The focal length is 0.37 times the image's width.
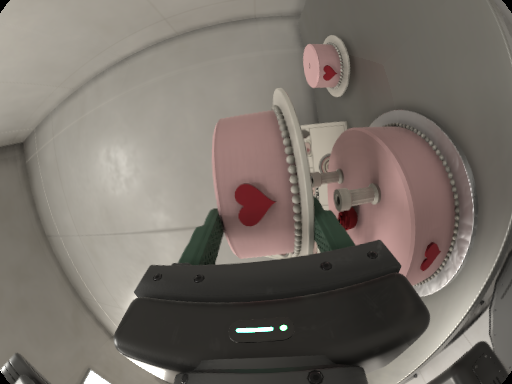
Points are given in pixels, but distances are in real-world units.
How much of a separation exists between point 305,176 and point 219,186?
0.066m

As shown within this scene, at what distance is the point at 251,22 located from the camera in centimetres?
49.0

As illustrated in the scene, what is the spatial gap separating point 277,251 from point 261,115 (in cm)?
13.3

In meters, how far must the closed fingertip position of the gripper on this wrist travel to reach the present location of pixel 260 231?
0.018

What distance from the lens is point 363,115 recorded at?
310 millimetres

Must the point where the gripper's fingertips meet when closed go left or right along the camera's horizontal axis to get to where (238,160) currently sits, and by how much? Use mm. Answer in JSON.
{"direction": "left", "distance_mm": 20}

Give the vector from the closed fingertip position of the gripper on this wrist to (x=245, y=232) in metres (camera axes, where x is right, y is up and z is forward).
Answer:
(-0.015, -0.016, -0.009)

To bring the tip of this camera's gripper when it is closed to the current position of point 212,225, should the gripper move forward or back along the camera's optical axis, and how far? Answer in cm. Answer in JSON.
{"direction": "back", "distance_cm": 2.9}

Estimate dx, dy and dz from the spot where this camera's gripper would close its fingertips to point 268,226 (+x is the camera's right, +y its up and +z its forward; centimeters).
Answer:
(0.4, -1.0, -1.1)

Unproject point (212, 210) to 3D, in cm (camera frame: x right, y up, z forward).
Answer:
(-3.7, -1.6, 15.7)

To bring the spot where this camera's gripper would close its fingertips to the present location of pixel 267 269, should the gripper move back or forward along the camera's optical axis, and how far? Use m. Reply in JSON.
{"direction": "back", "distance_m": 0.094}

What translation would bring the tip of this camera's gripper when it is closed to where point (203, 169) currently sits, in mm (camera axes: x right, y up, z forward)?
(-193, 98, 485)

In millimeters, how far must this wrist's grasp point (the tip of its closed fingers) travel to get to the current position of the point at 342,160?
176

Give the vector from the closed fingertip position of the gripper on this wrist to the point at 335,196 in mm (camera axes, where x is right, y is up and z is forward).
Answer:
(80, 13, 30)

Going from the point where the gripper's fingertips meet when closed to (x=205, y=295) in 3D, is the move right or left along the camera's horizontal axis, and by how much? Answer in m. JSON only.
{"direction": "left", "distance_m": 0.025}

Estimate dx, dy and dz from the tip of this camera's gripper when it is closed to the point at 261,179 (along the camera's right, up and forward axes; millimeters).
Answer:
(-2, 27, -20)

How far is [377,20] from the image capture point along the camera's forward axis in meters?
0.160

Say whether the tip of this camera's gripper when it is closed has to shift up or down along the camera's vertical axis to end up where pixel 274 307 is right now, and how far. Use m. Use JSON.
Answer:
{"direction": "down", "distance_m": 0.018}

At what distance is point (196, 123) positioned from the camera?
0.602m

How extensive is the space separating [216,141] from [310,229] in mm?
103
